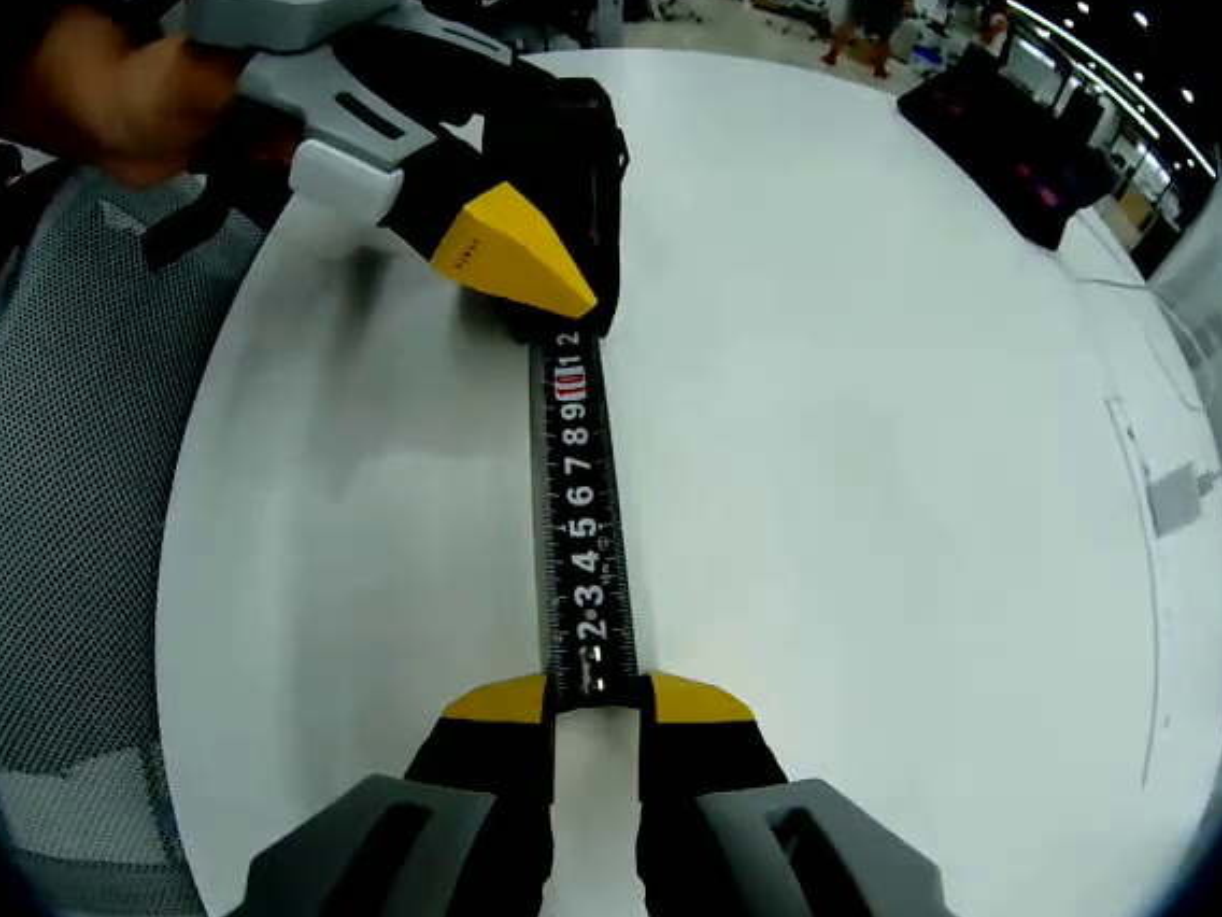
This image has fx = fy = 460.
- What gripper opening do I need for the black tape measure?
- 1 in
